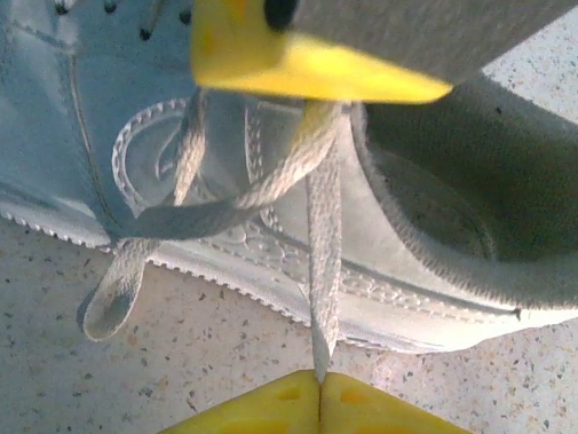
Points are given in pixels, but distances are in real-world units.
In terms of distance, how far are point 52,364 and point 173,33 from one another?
0.398ft

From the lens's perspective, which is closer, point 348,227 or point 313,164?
point 313,164

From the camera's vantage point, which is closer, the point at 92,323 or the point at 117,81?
the point at 117,81

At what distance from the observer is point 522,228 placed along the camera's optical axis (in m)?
0.14

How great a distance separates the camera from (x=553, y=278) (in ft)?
0.35

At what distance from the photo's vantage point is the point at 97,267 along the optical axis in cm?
16.9

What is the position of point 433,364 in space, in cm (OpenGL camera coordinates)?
(6.5, -6.6, -19.4)

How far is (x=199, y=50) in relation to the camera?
70 millimetres

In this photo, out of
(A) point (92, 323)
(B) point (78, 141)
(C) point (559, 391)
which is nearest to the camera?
(B) point (78, 141)

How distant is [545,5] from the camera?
0.189 ft

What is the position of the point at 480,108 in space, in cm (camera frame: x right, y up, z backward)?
(5.5, 3.1, -12.6)

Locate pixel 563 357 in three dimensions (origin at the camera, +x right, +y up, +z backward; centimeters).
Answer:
(13.9, -7.1, -21.3)

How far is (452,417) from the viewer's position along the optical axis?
0.19m

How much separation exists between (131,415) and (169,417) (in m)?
0.01

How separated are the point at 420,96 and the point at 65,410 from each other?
157 mm

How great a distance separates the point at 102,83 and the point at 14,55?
2.7 centimetres

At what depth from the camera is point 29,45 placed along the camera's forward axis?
0.394ft

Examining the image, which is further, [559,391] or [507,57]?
[507,57]

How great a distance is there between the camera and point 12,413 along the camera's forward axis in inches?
5.95

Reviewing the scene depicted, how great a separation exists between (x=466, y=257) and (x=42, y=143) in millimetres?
119

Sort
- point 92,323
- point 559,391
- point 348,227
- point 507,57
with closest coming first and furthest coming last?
point 348,227, point 92,323, point 559,391, point 507,57

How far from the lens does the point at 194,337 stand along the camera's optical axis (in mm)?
172

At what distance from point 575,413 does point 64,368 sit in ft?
0.76
